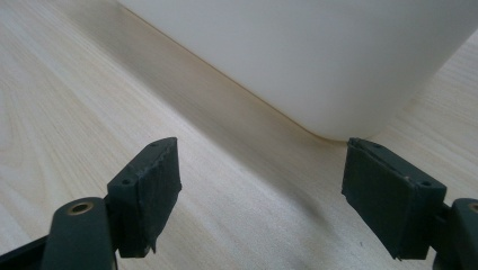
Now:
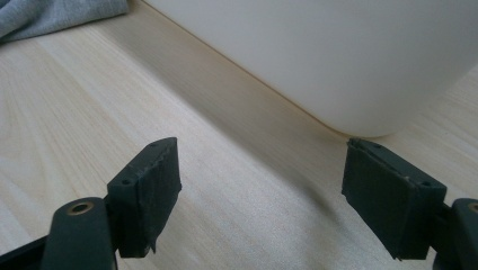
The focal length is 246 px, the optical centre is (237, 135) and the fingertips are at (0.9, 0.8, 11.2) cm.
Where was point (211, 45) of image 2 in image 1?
[200, 57]
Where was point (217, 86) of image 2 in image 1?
[206, 95]
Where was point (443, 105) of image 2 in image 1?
[418, 108]
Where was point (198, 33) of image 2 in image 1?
[188, 45]
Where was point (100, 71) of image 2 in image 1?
[96, 84]
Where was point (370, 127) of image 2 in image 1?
[353, 129]
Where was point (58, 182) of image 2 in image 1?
[56, 189]
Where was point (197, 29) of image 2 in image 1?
[187, 42]
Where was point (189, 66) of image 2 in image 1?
[180, 77]
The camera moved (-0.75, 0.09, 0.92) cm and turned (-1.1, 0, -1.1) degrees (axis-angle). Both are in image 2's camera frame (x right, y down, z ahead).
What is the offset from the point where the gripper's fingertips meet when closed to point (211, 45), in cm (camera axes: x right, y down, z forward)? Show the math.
Same point in image 1: (200, 57)
Lens distortion: small, but the shift is too small to rely on once the turn is undone
Depth ≈ 16.4 cm
Right of the camera = (x - centre x) × depth / focal length = (211 - 237) × 16.4 / 246 = -1.7 cm
Down from the camera = (y - centre y) × depth / focal length = (45 - 135) × 16.4 / 246 = -6.0 cm
From the fingertips = (right, down, depth) - fingertips = (-1.7, -6.0, 16.4) - (0.9, 0.8, 11.2) = (-2.6, -6.8, 5.2) cm
Would the fingertips close on that exact spot? no
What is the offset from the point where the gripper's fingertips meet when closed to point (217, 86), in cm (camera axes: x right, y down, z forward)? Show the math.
Same point in image 1: (206, 95)
Lens distortion: small
With the camera's turn undone = (206, 95) rotated by (1.1, 0, 1.1) degrees = (207, 90)
Parallax in x = 207 - 217 = -10 px
Pixels from centre = 207 - 237 = -30 px
Depth = (focal length × move right - pixels from centre × move ahead) / parallax = (246 × (-0.75) - (-30) × 0.92) / (-10) = (-184.5 - (-27.6)) / (-10) = -156.9 / (-10) = 15.7 cm
Right of the camera = (x - centre x) × depth / focal length = (217 - 237) × 15.7 / 246 = -1.3 cm
Down from the camera = (y - centre y) × depth / focal length = (86 - 135) × 15.7 / 246 = -3.1 cm
From the fingertips = (right, down, depth) - fingertips = (-1.3, -3.1, 15.7) - (0.9, 0.8, 11.2) = (-2.2, -3.9, 4.5) cm
Would the fingertips close on that exact spot? no
